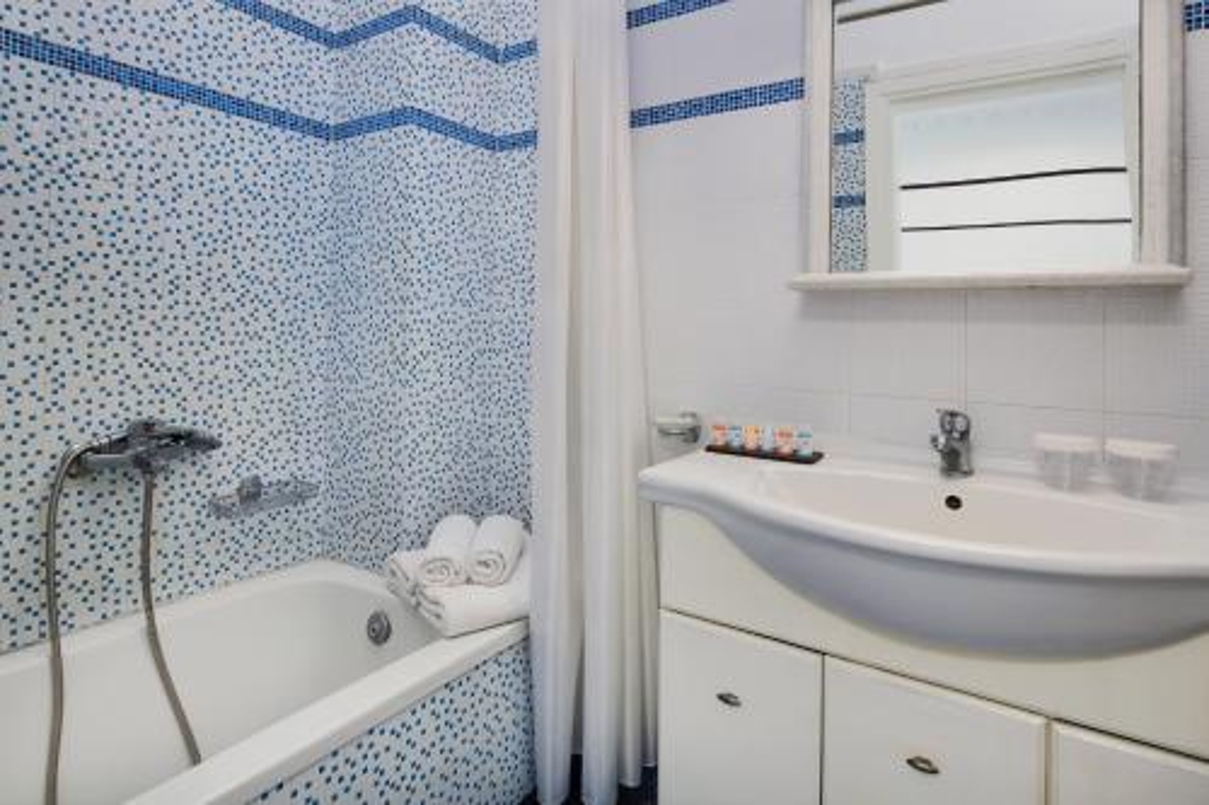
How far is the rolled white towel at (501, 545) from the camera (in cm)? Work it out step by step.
Endpoints: (498, 514), (498, 585)
True size ~ 16.4 cm
Size in pixels = 585 - 514 = 71 px
Focal length ~ 700 px
Distance from the camera = focal length * true size / size in pixels = 700 * 16.4 / 71 = 161.7 cm
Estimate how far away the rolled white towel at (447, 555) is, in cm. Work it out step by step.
Endpoints: (454, 513), (440, 586)
True size ~ 16.7 cm
Size in pixels = sqrt((454 - 440)**2 + (586 - 513)**2) = 74 px
Distance from the camera = focal length * true size / size in pixels = 700 * 16.7 / 74 = 158.0 cm
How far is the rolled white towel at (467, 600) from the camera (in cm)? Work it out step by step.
Endpoints: (418, 612), (531, 571)
True size ~ 25.8 cm
Size in pixels = sqrt((531 - 418)**2 + (612 - 571)**2) = 120 px
Distance from the camera = focal length * true size / size in pixels = 700 * 25.8 / 120 = 150.5 cm
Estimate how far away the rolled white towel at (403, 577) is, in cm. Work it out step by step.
Endpoints: (419, 549), (412, 606)
True size ~ 13.1 cm
Size in pixels = sqrt((419 - 412)**2 + (606 - 549)**2) = 57 px
Distance from the camera = focal length * true size / size in pixels = 700 * 13.1 / 57 = 160.9 cm
